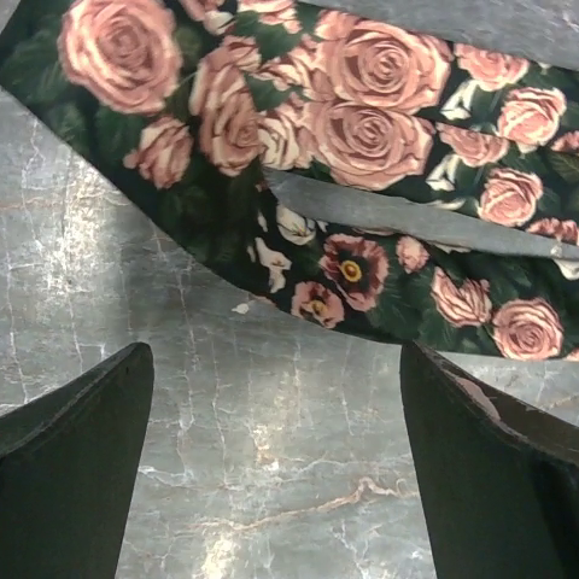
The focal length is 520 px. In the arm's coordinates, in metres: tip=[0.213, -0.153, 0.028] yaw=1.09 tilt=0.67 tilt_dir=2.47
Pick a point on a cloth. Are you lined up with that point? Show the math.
Cloth: pixel (487, 145)
Going straight down, the gripper lands at: (265, 336)
Gap right in the picture ~ 0.067 m
Gap up in the picture ~ 0.058 m
Picture right, in the arm's axes = (cos(yaw), sin(yaw)) = (cos(1.09), sin(1.09)) = (0.462, 0.887)
Picture up, in the arm's axes = (-sin(yaw), cos(yaw)) = (-0.887, 0.462)
Move = gap right * picture right + gap up * picture up = 0.067 * (0.462, 0.887) + 0.058 * (-0.887, 0.462) = (-0.020, 0.086) m
New position = tip + move = (0.213, -0.153) + (-0.020, 0.086) = (0.193, -0.067) m
Distance to move = sqrt((-0.020)**2 + 0.086**2) = 0.088 m
Lined up (within 0.02 m)? 0.088 >= 0.02, so no
